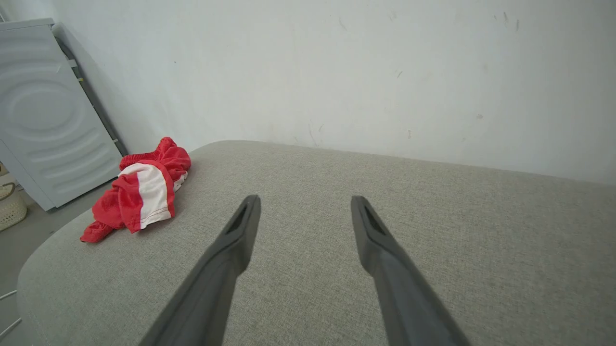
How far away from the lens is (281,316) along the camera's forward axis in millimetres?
202

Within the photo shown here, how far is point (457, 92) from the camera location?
435 millimetres

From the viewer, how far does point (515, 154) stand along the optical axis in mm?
435

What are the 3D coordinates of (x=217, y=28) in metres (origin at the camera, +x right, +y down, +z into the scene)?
(-0.248, -0.400, 0.654)

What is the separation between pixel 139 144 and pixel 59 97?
0.434 m

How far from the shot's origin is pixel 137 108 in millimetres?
1185

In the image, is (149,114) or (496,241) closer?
(496,241)

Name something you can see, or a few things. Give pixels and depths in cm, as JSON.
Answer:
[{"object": "white wall", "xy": [337, 72], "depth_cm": 54.0}, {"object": "pale ribbed panel", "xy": [48, 120], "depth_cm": 118.3}, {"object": "garment", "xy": [140, 197], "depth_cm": 35.0}]

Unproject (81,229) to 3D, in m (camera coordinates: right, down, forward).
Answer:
(-0.378, 0.097, 0.384)

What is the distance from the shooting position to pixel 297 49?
0.563 m

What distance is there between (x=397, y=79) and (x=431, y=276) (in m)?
0.396

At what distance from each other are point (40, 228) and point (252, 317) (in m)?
1.672

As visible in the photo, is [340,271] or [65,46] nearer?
[340,271]

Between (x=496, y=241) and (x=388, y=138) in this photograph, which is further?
(x=388, y=138)

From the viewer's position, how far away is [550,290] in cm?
18.1

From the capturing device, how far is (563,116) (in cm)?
36.9

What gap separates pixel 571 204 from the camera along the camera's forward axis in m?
0.261

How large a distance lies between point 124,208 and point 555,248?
0.511 m
